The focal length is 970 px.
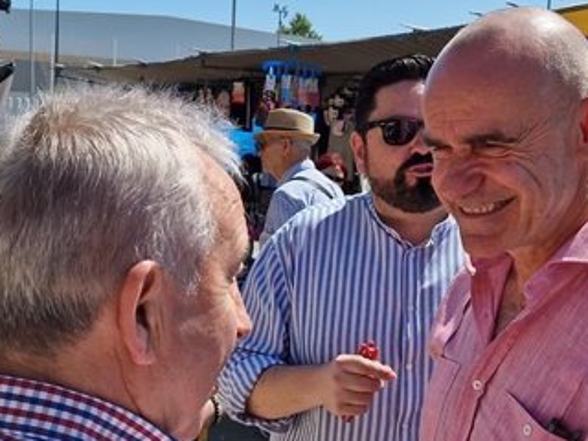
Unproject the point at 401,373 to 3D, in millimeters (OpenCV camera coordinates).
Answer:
(266, 382, 2423)

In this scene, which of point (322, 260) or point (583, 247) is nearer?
point (583, 247)

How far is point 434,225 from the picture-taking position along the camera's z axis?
2.57 meters

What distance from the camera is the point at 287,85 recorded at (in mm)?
12757

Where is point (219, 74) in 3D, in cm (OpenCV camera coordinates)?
(-122, -237, 1577)

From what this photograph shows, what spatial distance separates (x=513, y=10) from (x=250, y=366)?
1.22m

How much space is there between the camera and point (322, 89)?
540 inches

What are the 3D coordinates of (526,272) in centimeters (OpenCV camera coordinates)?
(39, 9, 167)

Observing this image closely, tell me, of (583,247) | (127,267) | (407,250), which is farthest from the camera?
(407,250)

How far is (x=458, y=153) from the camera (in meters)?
1.60

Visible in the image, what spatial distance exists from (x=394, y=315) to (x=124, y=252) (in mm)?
1534

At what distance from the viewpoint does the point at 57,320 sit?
992mm

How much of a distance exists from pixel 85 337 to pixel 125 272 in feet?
0.27

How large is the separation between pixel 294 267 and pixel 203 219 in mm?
1537

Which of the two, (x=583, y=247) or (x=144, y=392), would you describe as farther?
(x=583, y=247)

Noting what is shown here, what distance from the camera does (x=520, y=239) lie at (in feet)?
5.19

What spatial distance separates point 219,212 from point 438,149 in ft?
2.12

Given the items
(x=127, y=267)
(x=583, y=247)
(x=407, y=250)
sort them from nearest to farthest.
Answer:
(x=127, y=267)
(x=583, y=247)
(x=407, y=250)

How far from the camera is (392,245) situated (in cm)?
253

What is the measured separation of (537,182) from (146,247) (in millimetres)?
762

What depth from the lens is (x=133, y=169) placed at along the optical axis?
1018 mm

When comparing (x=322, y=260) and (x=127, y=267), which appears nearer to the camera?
(x=127, y=267)

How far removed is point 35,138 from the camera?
104 centimetres
